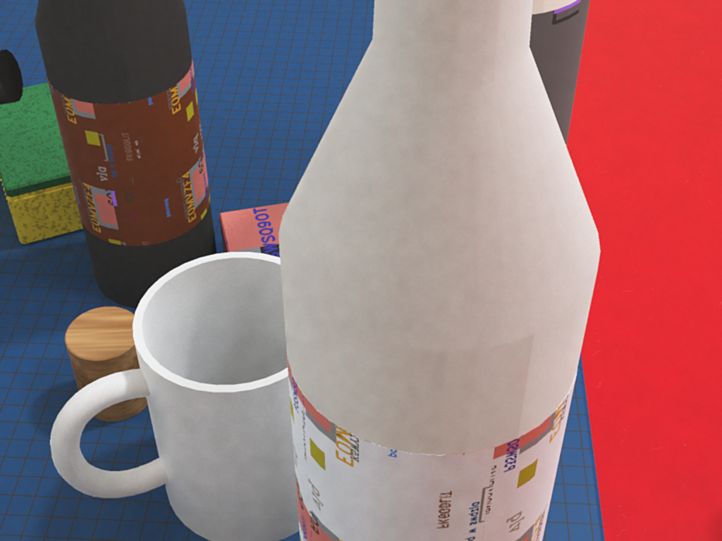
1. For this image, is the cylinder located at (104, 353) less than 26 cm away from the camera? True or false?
False
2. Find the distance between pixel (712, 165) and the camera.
205 cm
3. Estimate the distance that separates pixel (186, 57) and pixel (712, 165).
179 cm
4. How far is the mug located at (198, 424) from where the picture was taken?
35 cm
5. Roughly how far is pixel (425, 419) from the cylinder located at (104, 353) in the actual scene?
22 cm
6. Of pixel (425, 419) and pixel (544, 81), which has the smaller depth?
Pixel (425, 419)
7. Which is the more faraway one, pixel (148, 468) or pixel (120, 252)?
Pixel (120, 252)
